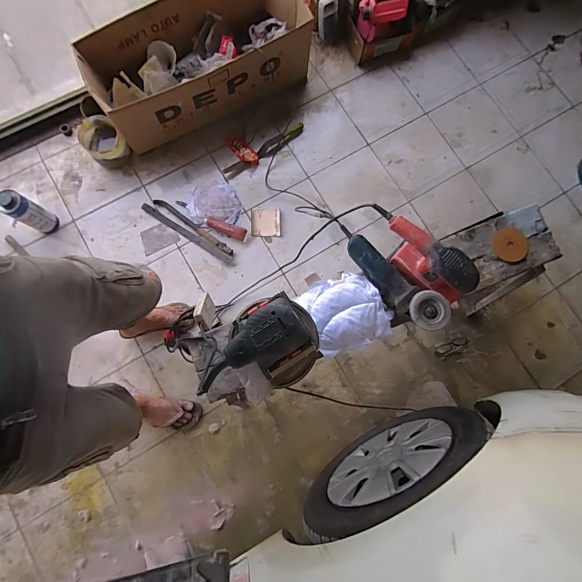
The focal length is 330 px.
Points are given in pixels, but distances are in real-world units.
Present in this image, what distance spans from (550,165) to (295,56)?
123.2cm

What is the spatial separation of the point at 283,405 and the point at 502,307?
992mm

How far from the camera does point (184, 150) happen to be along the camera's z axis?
1.458 m

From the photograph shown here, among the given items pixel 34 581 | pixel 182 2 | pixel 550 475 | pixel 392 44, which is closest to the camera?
pixel 550 475

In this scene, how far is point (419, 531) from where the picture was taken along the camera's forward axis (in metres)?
0.560

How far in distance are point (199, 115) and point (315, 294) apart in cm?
98.8

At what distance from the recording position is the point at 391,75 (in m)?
1.535

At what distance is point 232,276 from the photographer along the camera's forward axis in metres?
1.346

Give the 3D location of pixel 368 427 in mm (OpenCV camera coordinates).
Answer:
(281, 497, 1216)

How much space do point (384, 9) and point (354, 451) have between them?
1728 millimetres

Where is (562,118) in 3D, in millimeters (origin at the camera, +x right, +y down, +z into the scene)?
(1240, -787, 1524)

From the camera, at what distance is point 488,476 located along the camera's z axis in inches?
23.52

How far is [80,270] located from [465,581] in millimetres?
797

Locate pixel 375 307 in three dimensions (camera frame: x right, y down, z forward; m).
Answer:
(0.203, 0.041, 0.805)

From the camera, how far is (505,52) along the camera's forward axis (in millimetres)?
1567

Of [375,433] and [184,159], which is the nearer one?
[375,433]

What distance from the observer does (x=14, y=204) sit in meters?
1.179

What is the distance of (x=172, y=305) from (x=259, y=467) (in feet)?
2.229

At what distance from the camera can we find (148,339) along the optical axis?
1.273 m

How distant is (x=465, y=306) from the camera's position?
134.6 cm

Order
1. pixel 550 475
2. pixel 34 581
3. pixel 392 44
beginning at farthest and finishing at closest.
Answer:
1. pixel 392 44
2. pixel 34 581
3. pixel 550 475

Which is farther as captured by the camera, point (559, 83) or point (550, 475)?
point (559, 83)

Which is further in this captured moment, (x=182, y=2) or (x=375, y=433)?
(x=182, y=2)
